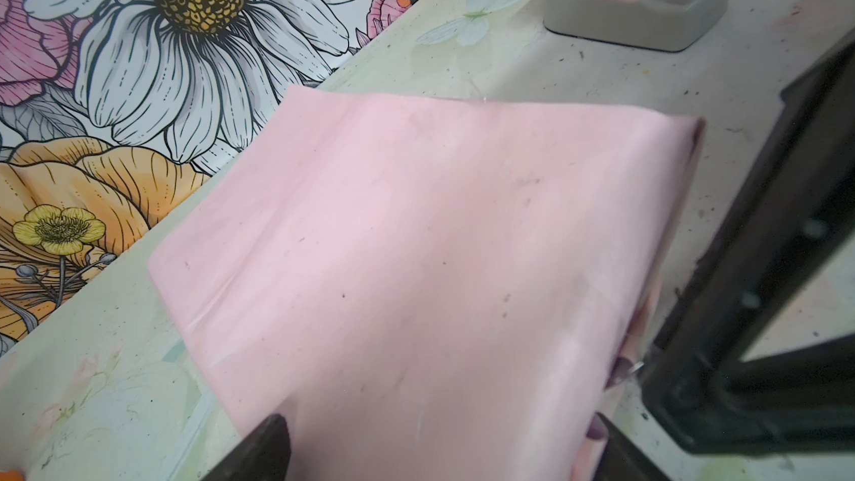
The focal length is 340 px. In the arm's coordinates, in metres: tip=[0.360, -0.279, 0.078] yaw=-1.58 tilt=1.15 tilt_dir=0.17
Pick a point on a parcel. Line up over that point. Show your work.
Parcel: at (437, 264)
Spot straight below the gripper: (434, 438)
Offset right in the image ≈ 0.008 m
Offset up in the image ≈ 0.042 m
Image right, in the arm's axes = (cos(yaw), sin(yaw)) = (cos(-1.58), sin(-1.58)) = (-0.009, -1.000)
Image up, in the arm's axes = (-sin(yaw), cos(yaw)) = (1.000, -0.009)
Move = offset right × image right + offset up × image up = 0.008 × (-0.009, -1.000) + 0.042 × (1.000, -0.009) = (0.042, -0.008) m
Goal = tip + move = (0.360, -0.279) + (0.042, -0.008) = (0.402, -0.287) m
Distance to move = √(0.042² + (-0.008)²) = 0.043 m
Lined up to begin with (within 0.02 m)? 0.043 ≥ 0.02, so no
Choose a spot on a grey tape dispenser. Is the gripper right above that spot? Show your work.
Grey tape dispenser: at (641, 7)
Spot straight below the gripper: (434, 438)
Offset right in the image ≈ 0.133 m
Offset up in the image ≈ 0.224 m
Image right, in the arm's axes = (cos(yaw), sin(yaw)) = (cos(-1.58), sin(-1.58)) = (-0.009, -1.000)
Image up, in the arm's axes = (-sin(yaw), cos(yaw)) = (1.000, -0.009)
Move = offset right × image right + offset up × image up = 0.133 × (-0.009, -1.000) + 0.224 × (1.000, -0.009) = (0.223, -0.135) m
Goal = tip + move = (0.360, -0.279) + (0.223, -0.135) = (0.583, -0.414) m
Distance to move = √(0.223² + (-0.135)²) = 0.261 m
Lined up (within 0.02 m)? 0.261 ≥ 0.02, so no
